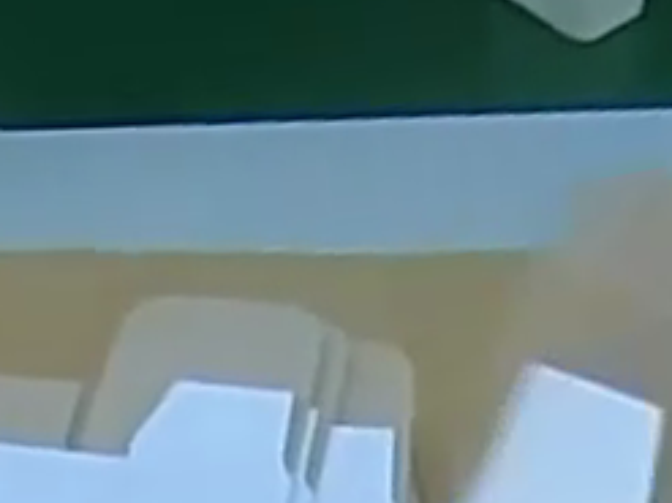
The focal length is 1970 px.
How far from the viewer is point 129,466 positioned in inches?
14.37

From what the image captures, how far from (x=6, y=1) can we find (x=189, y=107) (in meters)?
0.095

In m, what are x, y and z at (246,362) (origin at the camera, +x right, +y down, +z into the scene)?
(-0.017, 0.022, 0.382)

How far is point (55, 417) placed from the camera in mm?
376

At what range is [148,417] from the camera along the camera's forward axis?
1.224ft

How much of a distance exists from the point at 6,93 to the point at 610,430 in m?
0.697

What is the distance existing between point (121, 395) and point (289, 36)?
53.6 cm

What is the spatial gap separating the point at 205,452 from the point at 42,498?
3.1cm

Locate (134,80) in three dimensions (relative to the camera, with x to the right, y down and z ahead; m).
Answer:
(-0.092, -0.078, 0.893)

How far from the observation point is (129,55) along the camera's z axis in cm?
89.1

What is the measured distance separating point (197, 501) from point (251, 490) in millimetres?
10

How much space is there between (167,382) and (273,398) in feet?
0.070

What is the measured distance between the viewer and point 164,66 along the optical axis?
2.933ft

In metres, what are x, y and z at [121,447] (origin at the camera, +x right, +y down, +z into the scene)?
(-0.040, 0.037, 0.368)

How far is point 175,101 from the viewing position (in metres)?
0.893

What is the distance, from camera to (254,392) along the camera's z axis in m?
0.376

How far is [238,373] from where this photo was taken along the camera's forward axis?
1.247 ft

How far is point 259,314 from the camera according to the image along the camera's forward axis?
0.392m
